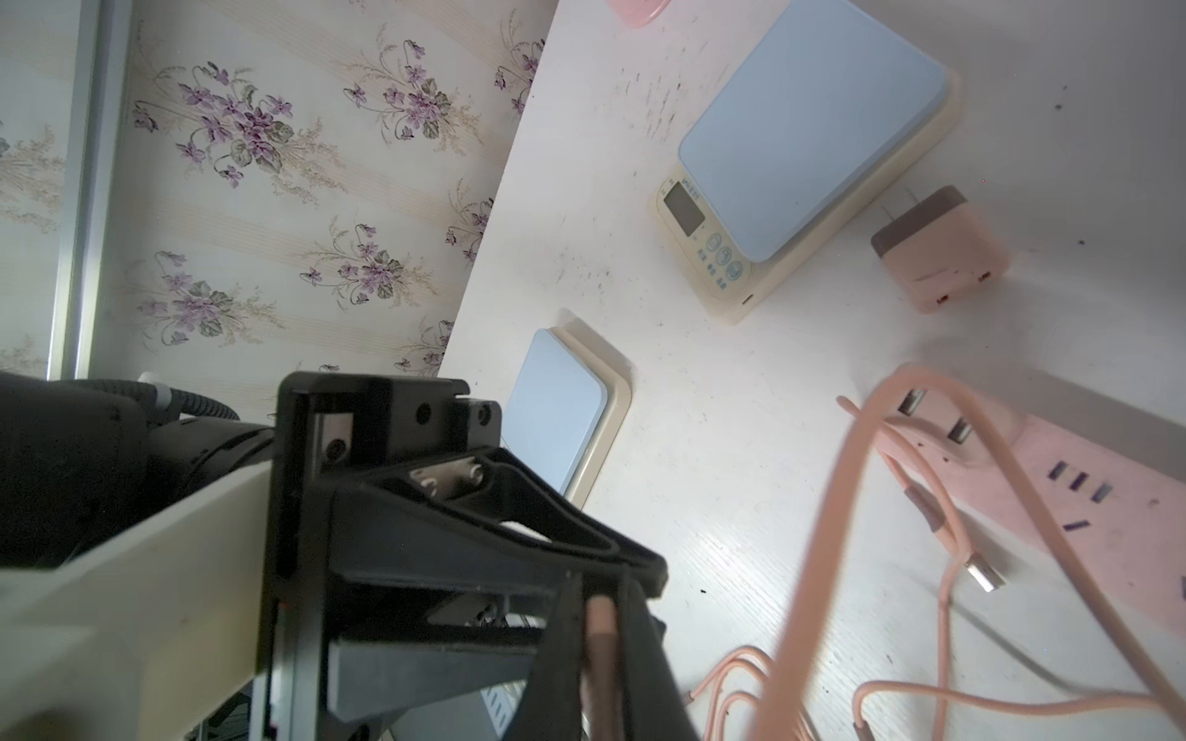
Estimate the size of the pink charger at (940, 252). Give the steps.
Real span ≈ 4.7 cm
Edge pixels: (910, 208), (966, 290)
Span in the image = √((966 - 910)² + (290 - 208)²) = 99 px
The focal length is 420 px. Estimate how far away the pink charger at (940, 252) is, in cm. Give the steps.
Depth = focal length × real span / span in the image = 420 × 4.7 / 99 = 19.9 cm
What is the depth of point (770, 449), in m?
0.28
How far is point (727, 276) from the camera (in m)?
0.29
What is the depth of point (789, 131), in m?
0.26
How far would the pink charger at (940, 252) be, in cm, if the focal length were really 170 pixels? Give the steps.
Depth = focal length × real span / span in the image = 170 × 4.7 / 99 = 8.1 cm
